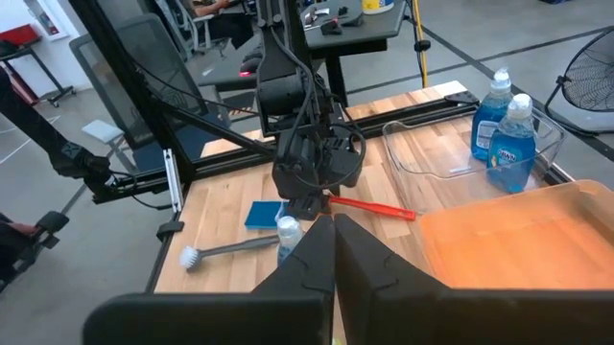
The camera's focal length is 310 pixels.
Question: hey which is further back, pixel <189, 209> or pixel <213, 289>
A: pixel <189, 209> B: pixel <213, 289>
Answer: A

Question: Looking at this photo, what's the depth of pixel <521, 47>?
A: 175 centimetres B: 277 centimetres
Answer: B

Question: Which is closer: pixel <601, 145>, pixel <456, 117>?
A: pixel <601, 145> B: pixel <456, 117>
Answer: B

Question: quick check: pixel <458, 209> or pixel <332, 233> closer to cam?
A: pixel <458, 209> B: pixel <332, 233>
Answer: B

Question: Judging from the image, how far is pixel <213, 289> from pixel <332, 233>?
A: 102 centimetres B: 206 centimetres C: 51 centimetres D: 25 centimetres
Answer: C

Question: How far does pixel <189, 209> sit from pixel <458, 209>?
A: 97 centimetres B: 56 centimetres
Answer: B

